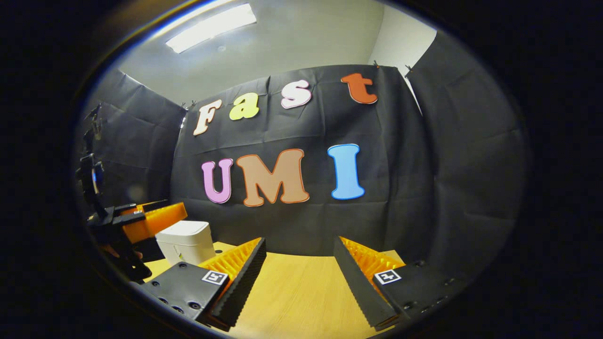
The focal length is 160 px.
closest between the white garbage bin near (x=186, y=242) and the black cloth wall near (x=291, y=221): white garbage bin
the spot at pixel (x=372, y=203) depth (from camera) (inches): 23.6
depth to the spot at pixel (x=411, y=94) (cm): 53.3
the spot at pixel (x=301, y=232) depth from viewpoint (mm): 703
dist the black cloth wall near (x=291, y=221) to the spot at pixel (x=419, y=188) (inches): 24.3
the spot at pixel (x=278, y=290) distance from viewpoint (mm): 425
